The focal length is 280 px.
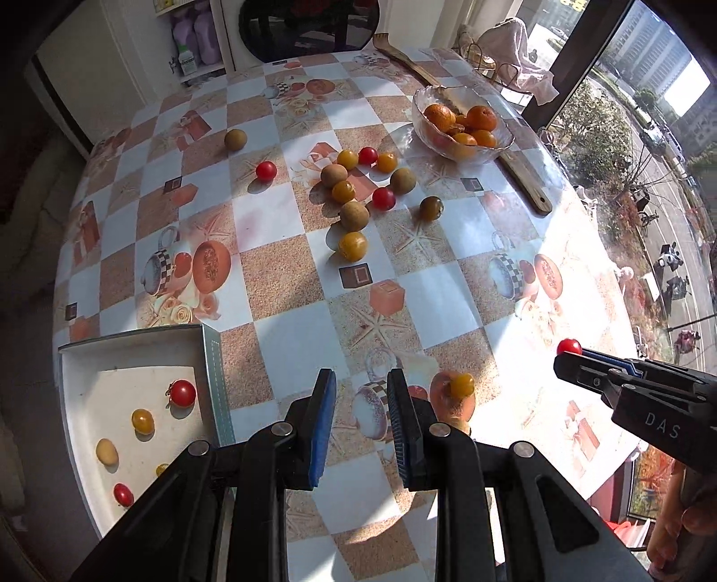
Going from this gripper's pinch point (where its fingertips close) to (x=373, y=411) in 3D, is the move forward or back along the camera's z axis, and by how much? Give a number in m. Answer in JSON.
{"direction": "forward", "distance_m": 0.078}

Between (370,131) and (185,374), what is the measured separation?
0.325m

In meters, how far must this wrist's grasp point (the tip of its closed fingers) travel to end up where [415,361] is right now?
0.102

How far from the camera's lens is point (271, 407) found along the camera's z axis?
0.203 m

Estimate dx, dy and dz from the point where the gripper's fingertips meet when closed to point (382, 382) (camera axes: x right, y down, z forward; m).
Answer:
(0.018, 0.027, 0.085)

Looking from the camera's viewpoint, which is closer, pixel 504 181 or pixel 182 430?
pixel 182 430

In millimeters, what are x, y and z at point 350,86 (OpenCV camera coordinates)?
(-15, -320, 310)

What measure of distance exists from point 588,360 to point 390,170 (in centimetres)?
24.7

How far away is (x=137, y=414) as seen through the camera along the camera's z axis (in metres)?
0.166

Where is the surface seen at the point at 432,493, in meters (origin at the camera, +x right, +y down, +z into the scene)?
(0.061, 0.161, 0.193)

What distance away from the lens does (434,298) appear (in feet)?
0.776

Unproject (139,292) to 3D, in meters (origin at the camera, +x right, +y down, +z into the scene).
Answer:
(-0.225, -0.014, 0.215)

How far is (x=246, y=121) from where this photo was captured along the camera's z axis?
0.278 meters

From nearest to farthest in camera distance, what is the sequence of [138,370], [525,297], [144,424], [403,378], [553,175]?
[403,378] → [144,424] → [138,370] → [525,297] → [553,175]

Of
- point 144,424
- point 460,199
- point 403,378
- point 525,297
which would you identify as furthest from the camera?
point 460,199

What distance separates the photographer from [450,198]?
0.267 meters

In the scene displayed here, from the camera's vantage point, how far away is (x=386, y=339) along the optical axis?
0.224 meters

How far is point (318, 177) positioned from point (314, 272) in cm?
10.6

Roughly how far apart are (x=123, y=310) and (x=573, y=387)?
48.2 cm

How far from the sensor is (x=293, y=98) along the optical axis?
294 mm

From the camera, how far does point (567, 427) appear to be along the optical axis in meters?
0.212

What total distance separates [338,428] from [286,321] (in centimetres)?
9.6

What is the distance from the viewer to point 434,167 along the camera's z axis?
10.91 inches

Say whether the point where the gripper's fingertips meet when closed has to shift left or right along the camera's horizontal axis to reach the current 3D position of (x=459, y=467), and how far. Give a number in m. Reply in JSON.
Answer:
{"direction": "right", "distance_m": 0.026}

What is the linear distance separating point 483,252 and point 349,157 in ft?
0.540

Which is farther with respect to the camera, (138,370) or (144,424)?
(138,370)
